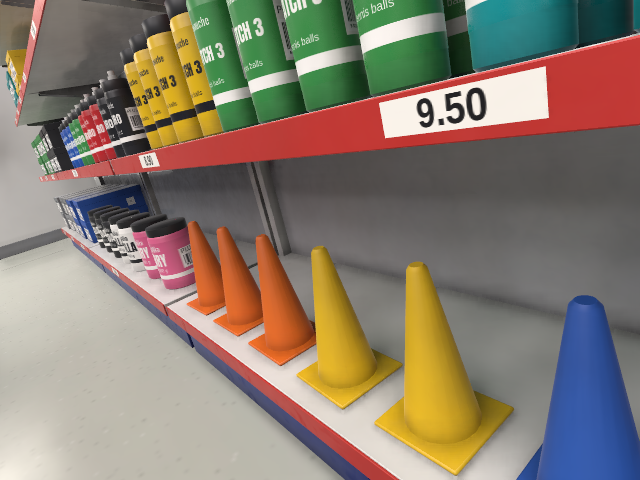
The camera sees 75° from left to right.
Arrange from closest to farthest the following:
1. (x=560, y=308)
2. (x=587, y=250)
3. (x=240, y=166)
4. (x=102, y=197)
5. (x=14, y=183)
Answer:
1. (x=587, y=250)
2. (x=560, y=308)
3. (x=240, y=166)
4. (x=102, y=197)
5. (x=14, y=183)

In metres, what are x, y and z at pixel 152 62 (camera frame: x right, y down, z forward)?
(-0.322, -0.341, 0.795)

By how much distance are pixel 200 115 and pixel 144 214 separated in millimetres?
932

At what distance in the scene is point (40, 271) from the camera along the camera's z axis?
8.648 feet

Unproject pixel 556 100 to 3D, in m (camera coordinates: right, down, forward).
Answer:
(0.113, -0.067, 0.198)

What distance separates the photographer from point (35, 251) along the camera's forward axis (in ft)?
11.138

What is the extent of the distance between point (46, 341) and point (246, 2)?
151.7 cm

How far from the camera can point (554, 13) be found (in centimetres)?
25.8

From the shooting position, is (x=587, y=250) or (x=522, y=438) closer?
(x=522, y=438)

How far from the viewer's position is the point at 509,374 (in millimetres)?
575

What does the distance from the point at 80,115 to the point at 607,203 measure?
1566mm

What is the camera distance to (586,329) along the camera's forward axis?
31.9 centimetres

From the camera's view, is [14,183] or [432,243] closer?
[432,243]

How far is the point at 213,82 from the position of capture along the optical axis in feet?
1.904

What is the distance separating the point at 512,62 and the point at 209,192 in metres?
1.500

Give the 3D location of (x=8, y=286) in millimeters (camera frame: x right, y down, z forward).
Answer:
(-1842, 275, 2448)

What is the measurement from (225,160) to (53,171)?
252.4 cm

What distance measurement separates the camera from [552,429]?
364 mm

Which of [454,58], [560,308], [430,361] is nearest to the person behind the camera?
[454,58]

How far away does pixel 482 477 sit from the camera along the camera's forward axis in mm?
439

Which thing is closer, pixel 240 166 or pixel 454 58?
pixel 454 58

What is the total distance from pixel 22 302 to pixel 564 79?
8.146 ft

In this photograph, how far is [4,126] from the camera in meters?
3.342
